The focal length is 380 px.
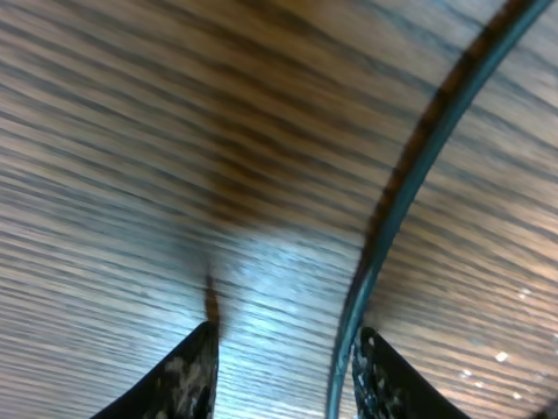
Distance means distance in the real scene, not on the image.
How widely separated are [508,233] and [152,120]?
0.077 metres

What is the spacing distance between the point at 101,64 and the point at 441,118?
0.201 feet

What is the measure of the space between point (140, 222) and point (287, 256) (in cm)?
3.3

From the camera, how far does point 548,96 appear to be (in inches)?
2.61

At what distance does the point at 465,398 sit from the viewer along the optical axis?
0.359ft

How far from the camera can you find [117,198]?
79 millimetres

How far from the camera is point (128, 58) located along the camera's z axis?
0.216ft

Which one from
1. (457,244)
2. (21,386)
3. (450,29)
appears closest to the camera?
(450,29)

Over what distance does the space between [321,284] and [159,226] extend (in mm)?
39

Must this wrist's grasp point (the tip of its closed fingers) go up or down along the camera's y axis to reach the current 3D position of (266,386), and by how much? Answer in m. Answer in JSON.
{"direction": "down", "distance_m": 0.017}

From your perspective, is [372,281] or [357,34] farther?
[372,281]

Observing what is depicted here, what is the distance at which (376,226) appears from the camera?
0.081 meters

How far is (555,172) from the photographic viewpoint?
0.073 meters

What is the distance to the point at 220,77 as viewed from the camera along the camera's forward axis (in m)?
0.067

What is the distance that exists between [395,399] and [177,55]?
69mm

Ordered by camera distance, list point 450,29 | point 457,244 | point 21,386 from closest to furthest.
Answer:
point 450,29, point 457,244, point 21,386

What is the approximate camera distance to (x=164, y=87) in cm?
6.8

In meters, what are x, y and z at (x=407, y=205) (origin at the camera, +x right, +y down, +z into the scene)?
(0.027, -0.001, 0.077)

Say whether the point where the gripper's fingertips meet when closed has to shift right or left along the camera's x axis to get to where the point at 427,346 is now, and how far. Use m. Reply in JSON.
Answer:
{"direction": "right", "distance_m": 0.037}

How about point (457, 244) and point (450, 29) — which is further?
point (457, 244)

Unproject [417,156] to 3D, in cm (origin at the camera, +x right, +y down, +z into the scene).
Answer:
(2.7, -1.0, 7.3)

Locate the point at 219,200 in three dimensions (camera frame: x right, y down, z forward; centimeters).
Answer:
(-1.2, -0.2, 7.9)

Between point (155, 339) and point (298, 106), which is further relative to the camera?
point (155, 339)

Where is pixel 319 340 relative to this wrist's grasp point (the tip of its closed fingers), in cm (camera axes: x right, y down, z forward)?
(0.9, 0.0, 0.4)

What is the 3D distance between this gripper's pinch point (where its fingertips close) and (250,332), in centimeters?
1.0

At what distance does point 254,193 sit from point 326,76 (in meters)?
0.027

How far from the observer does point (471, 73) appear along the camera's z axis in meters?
0.064
